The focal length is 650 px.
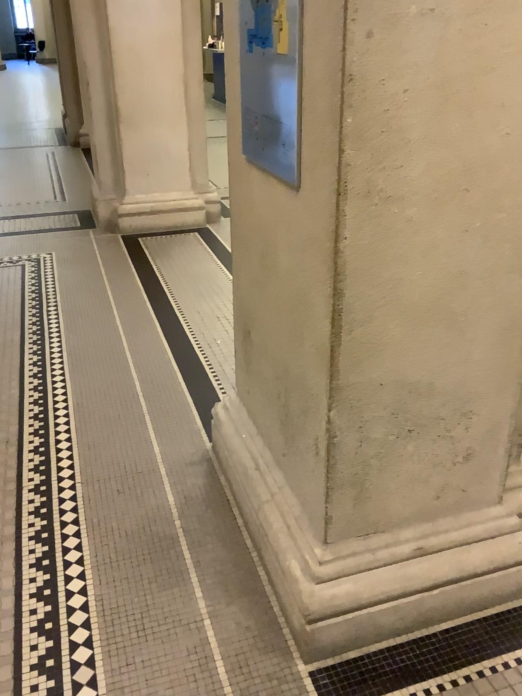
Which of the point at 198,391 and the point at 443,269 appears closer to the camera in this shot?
the point at 443,269

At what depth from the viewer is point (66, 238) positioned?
4.95 metres

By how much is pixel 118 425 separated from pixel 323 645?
1.33 metres

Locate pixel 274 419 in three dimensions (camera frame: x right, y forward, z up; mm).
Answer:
(41, 1978, -215)

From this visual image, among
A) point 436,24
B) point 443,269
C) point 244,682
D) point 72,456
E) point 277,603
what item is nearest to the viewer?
point 436,24

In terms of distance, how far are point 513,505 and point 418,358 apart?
699 millimetres

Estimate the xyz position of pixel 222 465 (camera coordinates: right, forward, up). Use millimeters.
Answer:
(-143, 2445, -436)

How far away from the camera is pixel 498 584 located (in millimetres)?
1862

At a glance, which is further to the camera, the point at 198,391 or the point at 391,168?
the point at 198,391

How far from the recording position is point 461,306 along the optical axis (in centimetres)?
152

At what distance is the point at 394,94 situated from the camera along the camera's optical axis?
48.9 inches

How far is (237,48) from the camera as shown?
5.85 ft

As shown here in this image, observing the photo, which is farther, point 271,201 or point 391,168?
point 271,201

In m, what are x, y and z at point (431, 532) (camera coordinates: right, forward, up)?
(0.46, 1.79, -0.50)

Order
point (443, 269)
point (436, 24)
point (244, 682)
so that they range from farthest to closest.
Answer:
point (244, 682), point (443, 269), point (436, 24)

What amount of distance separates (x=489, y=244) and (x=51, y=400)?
209 cm

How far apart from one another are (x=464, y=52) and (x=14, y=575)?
1.86 m

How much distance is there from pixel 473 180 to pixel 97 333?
2.54m

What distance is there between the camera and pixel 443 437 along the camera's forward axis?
1690 millimetres

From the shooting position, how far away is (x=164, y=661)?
5.71ft

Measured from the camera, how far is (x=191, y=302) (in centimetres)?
385

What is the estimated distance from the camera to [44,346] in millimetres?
3404

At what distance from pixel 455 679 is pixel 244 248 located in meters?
1.34
